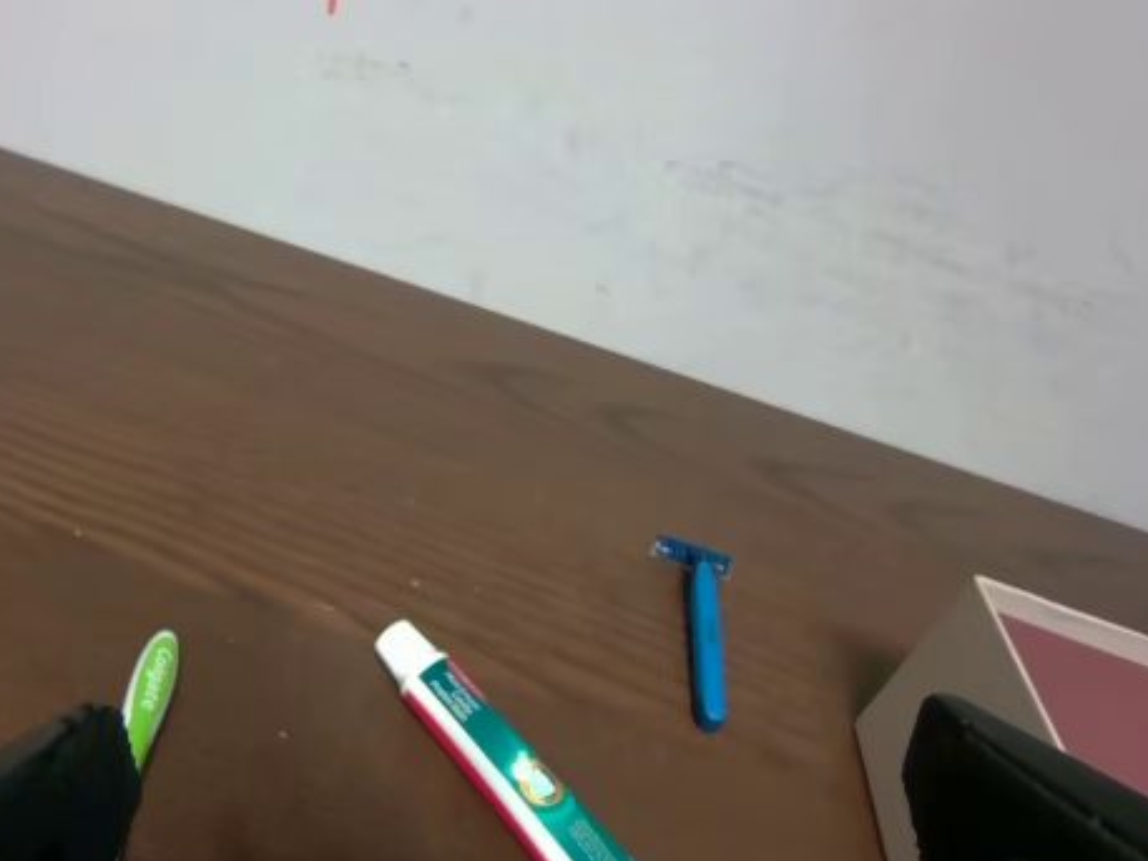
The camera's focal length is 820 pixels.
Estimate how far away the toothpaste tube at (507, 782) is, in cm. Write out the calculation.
True size ≈ 2.1 cm
Edges: (489, 800), (537, 756)
Apparent size = sqrt((537 - 489)^2 + (800 - 756)^2) = 65 px
Depth = focal length * true size / apparent size = 820 * 2.1 / 65 = 26.5 cm
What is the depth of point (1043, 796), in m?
0.067
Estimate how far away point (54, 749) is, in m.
0.082
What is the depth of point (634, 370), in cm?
60.0
